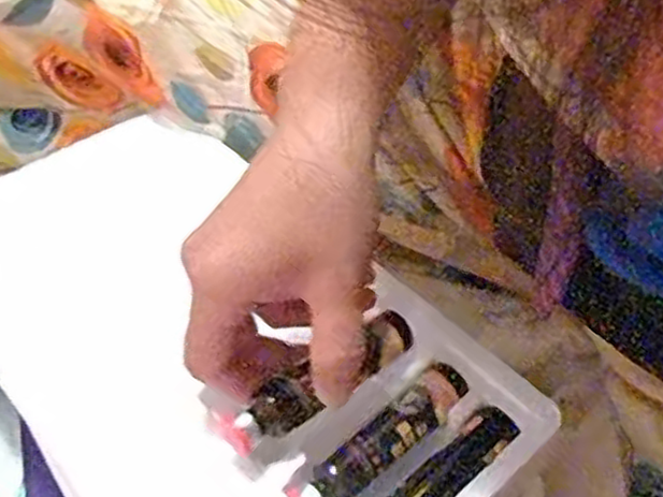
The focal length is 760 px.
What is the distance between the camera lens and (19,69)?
1.612ft

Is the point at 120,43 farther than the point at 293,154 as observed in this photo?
Yes

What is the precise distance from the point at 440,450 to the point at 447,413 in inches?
0.64

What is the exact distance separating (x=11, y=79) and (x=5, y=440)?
21.8 cm

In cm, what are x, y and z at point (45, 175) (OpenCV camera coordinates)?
(-15.4, -4.1, 45.3)

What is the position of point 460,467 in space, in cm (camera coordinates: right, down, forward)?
(5.3, 8.8, 30.0)

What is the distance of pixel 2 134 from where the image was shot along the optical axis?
51.9 cm

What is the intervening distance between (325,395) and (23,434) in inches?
7.46

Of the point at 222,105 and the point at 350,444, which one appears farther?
the point at 222,105

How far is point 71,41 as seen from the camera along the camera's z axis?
0.47 metres

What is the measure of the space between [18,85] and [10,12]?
45 millimetres

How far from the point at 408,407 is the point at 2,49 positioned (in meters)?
0.34

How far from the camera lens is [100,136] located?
46.2cm

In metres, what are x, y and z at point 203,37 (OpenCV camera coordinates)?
(-0.067, -0.117, 0.432)

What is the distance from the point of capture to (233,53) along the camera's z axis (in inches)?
16.87

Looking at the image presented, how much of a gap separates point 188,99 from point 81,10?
0.08 m

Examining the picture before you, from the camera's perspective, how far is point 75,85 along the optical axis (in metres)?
0.48

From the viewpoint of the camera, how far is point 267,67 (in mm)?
422

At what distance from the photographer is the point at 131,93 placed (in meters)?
0.46

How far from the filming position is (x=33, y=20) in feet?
1.55
